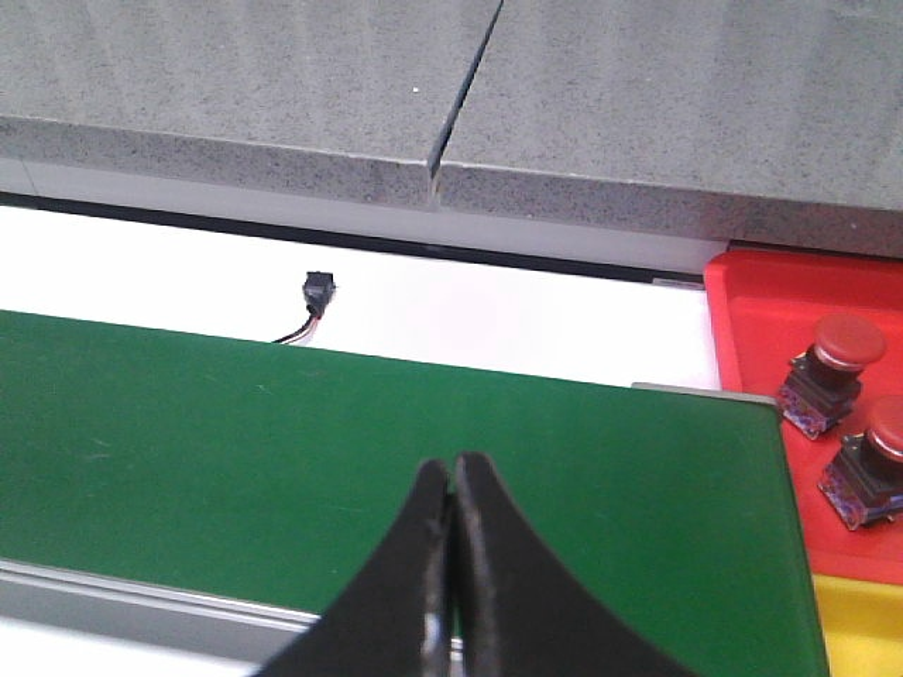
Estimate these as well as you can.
- How far must the end effector move forward until its tips are level with the red button seen at (848, 339)?
(A) 271 millimetres (B) 475 millimetres
- (A) 271 millimetres
- distance left right from fingers to the red button seen at (848, 339)?
(A) left 221 millimetres (B) right 221 millimetres
- (B) right 221 millimetres
